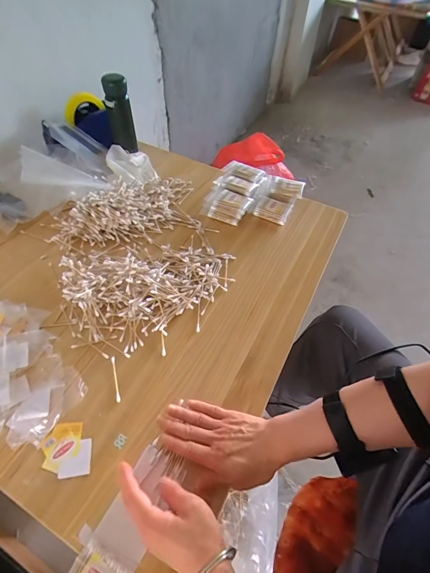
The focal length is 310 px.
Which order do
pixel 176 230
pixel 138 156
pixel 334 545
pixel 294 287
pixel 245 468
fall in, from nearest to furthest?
1. pixel 245 468
2. pixel 334 545
3. pixel 294 287
4. pixel 176 230
5. pixel 138 156

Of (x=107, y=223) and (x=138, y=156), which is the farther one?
(x=138, y=156)

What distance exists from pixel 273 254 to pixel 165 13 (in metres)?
0.973

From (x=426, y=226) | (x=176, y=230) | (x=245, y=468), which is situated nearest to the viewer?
(x=245, y=468)

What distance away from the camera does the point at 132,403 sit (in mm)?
481

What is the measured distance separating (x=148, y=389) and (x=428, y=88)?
2.440 metres

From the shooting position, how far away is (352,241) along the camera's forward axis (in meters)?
1.452

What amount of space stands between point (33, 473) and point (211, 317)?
352mm

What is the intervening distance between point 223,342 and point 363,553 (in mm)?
335

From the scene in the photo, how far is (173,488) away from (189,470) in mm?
54

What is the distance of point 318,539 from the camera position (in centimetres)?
44.8

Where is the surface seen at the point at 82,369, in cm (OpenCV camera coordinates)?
(-21.6, 13.7, 50.4)

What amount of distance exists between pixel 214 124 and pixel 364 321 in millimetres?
1564

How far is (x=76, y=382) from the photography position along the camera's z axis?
1.604 feet

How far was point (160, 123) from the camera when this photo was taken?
1271 millimetres

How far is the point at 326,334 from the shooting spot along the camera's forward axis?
0.637m

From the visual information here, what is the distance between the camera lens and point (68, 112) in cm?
80.8

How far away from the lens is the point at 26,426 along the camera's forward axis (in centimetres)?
44.2

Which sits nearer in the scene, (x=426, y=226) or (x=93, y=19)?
(x=93, y=19)

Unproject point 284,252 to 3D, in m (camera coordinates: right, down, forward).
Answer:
(0.161, -0.079, 0.709)

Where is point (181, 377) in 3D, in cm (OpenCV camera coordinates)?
(-5.6, 15.2, 51.3)

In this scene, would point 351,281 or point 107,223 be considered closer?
point 107,223

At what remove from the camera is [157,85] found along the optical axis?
116.6 cm
